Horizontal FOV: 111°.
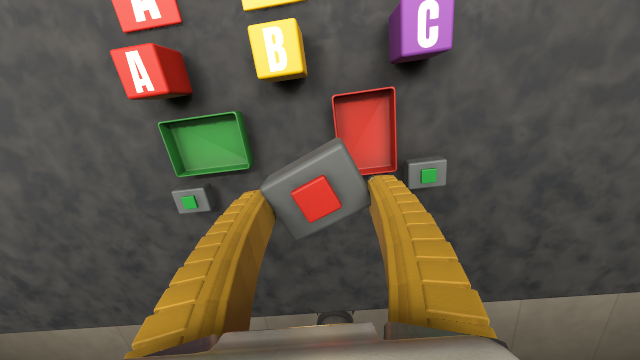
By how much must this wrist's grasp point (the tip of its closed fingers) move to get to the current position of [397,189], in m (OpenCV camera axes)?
(0.045, -0.010, -0.037)

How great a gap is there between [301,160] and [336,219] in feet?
0.158

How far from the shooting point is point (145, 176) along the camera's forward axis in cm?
44.8

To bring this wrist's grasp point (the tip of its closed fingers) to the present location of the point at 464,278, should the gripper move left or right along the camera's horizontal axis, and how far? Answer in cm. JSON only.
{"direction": "right", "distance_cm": 4.2}

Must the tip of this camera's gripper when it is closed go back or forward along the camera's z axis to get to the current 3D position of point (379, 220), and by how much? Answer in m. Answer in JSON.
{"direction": "back", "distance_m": 0.049}

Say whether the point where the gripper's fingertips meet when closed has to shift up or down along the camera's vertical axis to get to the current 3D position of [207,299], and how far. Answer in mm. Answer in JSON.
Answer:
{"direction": "down", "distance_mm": 23}

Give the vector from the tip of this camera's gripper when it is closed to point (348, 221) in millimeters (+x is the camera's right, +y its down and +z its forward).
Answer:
(59, 70, 297)

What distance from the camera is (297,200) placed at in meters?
0.147

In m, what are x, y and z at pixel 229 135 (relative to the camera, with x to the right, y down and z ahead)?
(-0.165, -0.081, 0.409)

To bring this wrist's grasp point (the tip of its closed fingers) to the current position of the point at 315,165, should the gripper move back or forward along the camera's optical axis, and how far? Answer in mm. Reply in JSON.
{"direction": "back", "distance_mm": 23}

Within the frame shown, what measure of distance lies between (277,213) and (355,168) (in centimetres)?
6.2

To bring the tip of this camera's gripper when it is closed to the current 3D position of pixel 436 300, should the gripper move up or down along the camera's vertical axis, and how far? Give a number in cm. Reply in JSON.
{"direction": "down", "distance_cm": 1.7}

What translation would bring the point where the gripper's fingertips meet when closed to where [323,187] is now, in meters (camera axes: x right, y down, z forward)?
(0.002, -0.011, -0.024)

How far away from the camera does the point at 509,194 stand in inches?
16.97

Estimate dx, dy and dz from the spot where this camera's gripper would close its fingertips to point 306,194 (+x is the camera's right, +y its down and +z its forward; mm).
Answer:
(-9, -6, -22)

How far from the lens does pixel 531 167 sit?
412 millimetres

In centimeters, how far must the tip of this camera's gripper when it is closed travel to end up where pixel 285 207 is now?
2.7

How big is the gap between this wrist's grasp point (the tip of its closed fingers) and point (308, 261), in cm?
37.5

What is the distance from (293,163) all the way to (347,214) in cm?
5.3

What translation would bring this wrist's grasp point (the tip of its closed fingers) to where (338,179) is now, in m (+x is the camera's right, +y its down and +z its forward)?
(0.012, -0.016, -0.020)
